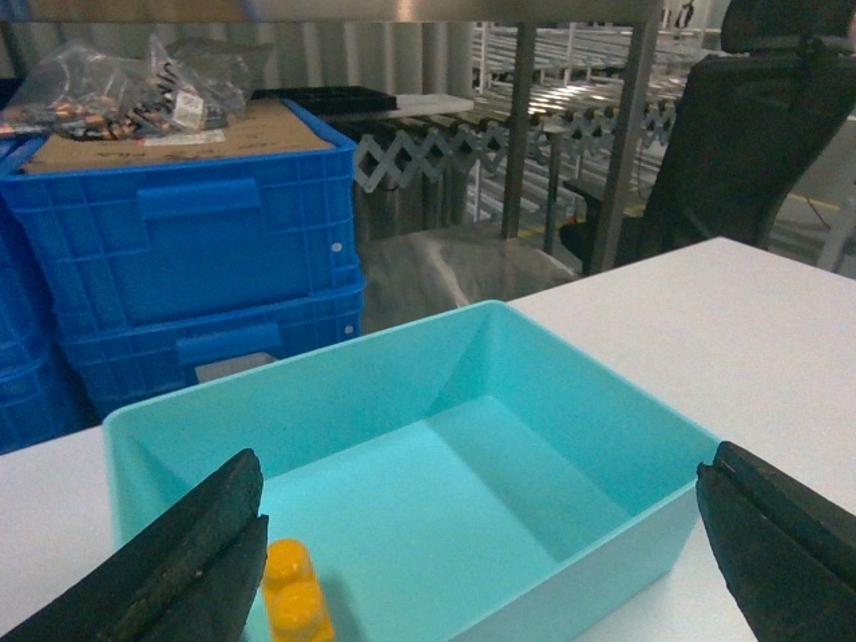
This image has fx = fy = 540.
Query: Estimate the camera's range to the blue box.
A. 1620 mm
B. 813 mm
C. 408 mm
Result: C
Query: I need to line up with the blue box. How far sideways?
A. left: 106 mm
B. right: 106 mm
Result: A
Query: Horizontal and vertical move so the jaws point at the yellow two-stud brick?
A. right: 81 mm / up: 187 mm
B. left: 81 mm / down: 187 mm
C. right: 81 mm / down: 187 mm
D. left: 81 mm / up: 187 mm
Result: B
